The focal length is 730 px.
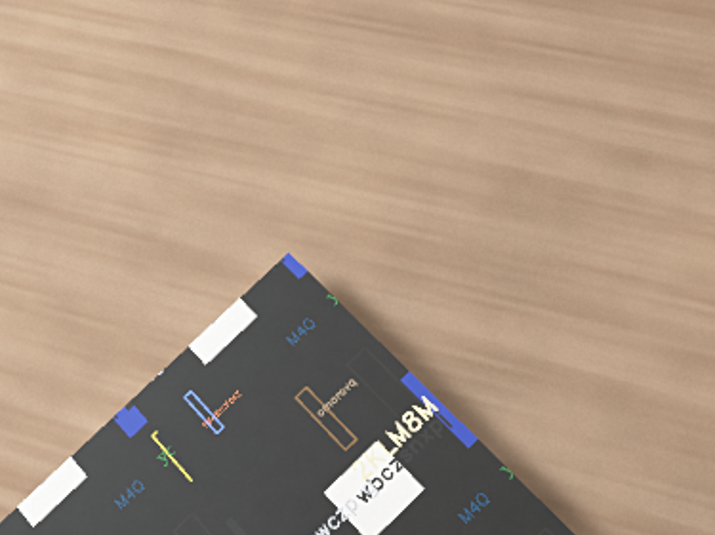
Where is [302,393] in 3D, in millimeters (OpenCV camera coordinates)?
(-17, 38, 217)

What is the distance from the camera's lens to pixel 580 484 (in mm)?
223

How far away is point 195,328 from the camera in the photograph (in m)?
0.236

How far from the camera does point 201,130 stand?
256mm

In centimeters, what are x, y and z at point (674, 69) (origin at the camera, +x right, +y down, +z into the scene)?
(10.3, -6.5, 26.1)

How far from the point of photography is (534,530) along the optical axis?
0.207 metres

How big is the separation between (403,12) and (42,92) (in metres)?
0.133

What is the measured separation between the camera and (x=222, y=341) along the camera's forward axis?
22.1 cm

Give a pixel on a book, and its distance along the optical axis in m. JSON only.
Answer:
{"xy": [355, 516], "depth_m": 0.207}

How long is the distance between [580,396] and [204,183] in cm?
14.0

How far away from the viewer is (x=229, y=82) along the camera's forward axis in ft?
0.855

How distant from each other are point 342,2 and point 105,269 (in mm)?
127

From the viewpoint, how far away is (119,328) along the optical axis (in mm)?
236

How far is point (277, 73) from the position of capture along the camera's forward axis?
261 mm
